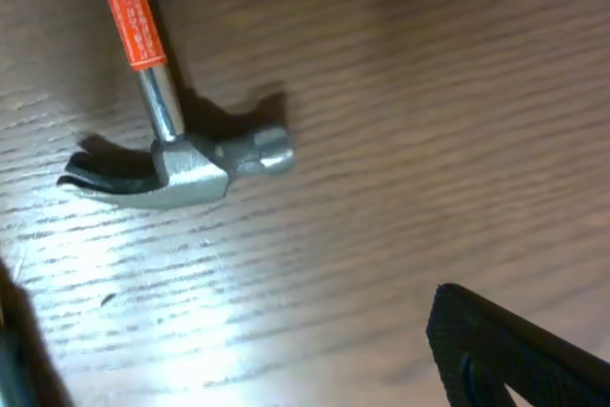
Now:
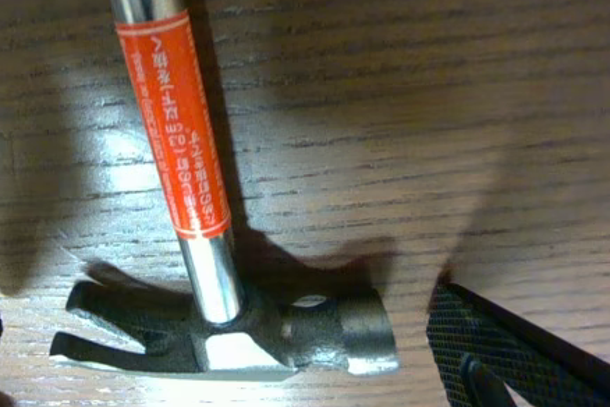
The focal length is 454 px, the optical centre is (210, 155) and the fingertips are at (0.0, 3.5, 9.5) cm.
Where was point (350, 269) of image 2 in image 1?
[259, 112]
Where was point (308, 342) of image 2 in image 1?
[234, 158]
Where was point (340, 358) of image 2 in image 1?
[257, 165]
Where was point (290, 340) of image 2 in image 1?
[222, 158]
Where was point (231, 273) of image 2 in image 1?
[176, 103]
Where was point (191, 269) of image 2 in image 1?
[146, 97]
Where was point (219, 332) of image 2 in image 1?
[172, 146]
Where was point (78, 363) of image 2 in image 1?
[82, 191]
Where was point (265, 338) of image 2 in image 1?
[203, 148]
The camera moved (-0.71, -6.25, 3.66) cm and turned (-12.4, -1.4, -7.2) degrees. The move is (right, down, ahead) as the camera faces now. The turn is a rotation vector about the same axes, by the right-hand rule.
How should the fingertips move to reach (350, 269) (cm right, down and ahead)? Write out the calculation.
In image 1: (259, 112)
Lens distortion: small
Without the rotation = (259, 112) rotated by (12.4, 1.4, 7.2) degrees = (284, 17)
Parallax in y = 17 − 269 = -252 px
Pixels from centre = 17 − 155 = -138 px
Depth = (focal length × move down − pixels from centre × move ahead) ÷ parallax = (454 × (-6.25) − (-138) × 3.66) ÷ (-252) = (-2837.5 − (-505.08)) ÷ (-252) = -2332.42 ÷ (-252) = 9.3 cm
Right of the camera = (x − centre x) × depth ÷ focal length = (350 − 210) × 9.3 ÷ 454 = 2.9 cm
Down from the camera = (y − centre y) × depth ÷ focal length = (269 − 155) × 9.3 ÷ 454 = 2.3 cm
Offset = (right, down, depth) − fingertips = (2.9, 2.3, 9.3) − (0.0, 3.5, 9.5) = (2.9, -1.2, -0.2) cm
Would the fingertips close on that exact spot? maybe
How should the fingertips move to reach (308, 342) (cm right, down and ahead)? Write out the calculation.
In image 1: (234, 158)
Lens distortion: small
Without the rotation = (234, 158) rotated by (12.4, 1.4, 7.2) degrees = (252, 62)
Parallax in y = 62 − 342 = -280 px
Pixels from centre = 62 − 155 = -93 px
Depth = (focal length × move down − pixels from centre × move ahead) ÷ parallax = (454 × (-6.25) − (-93) × 3.66) ÷ (-280) = (-2837.5 − (-340.38)) ÷ (-280) = -2497.12 ÷ (-280) = 8.9 cm
Right of the camera = (x − centre x) × depth ÷ focal length = (308 − 210) × 8.9 ÷ 454 = 1.9 cm
Down from the camera = (y − centre y) × depth ÷ focal length = (342 − 155) × 8.9 ÷ 454 = 3.7 cm
Offset = (right, down, depth) − fingertips = (1.9, 3.7, 8.9) − (0.0, 3.5, 9.5) = (1.9, 0.2, -0.6) cm
Would the fingertips close on that exact spot? yes
